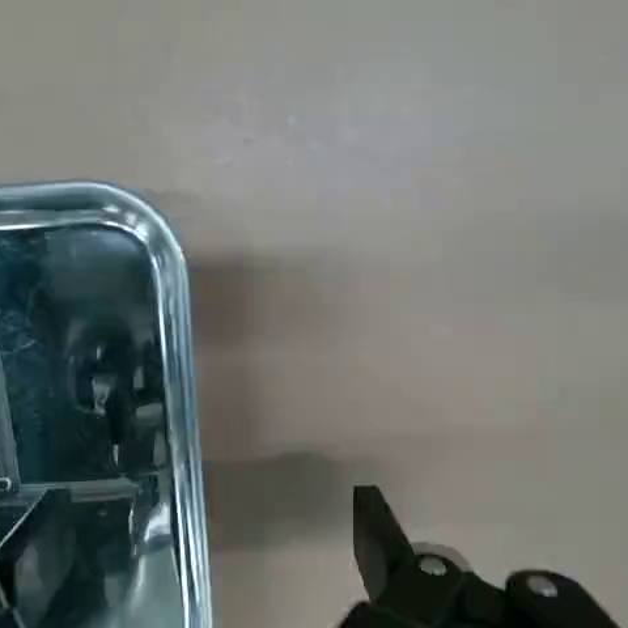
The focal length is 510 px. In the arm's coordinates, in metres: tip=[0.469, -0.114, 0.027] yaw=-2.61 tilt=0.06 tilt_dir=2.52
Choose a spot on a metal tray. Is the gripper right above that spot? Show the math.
Metal tray: at (15, 319)
Going straight down, the gripper lands at: (219, 464)
Gap right in the picture ≈ -0.059 m
Gap up in the picture ≈ 0.053 m
Picture right, in the arm's axes = (cos(yaw), sin(yaw)) = (cos(-2.61), sin(-2.61)) = (-0.862, -0.507)
Picture up, in the arm's axes = (-sin(yaw), cos(yaw)) = (0.507, -0.862)
Move = gap right * picture right + gap up * picture up = -0.059 * (-0.862, -0.507) + 0.053 * (0.507, -0.862) = (0.078, -0.016) m
Goal = tip + move = (0.469, -0.114) + (0.078, -0.016) = (0.547, -0.130) m
Distance to move = sqrt(0.078^2 + (-0.016)^2) = 0.080 m
Lined up (within 0.02 m)? 0.080 >= 0.02, so no
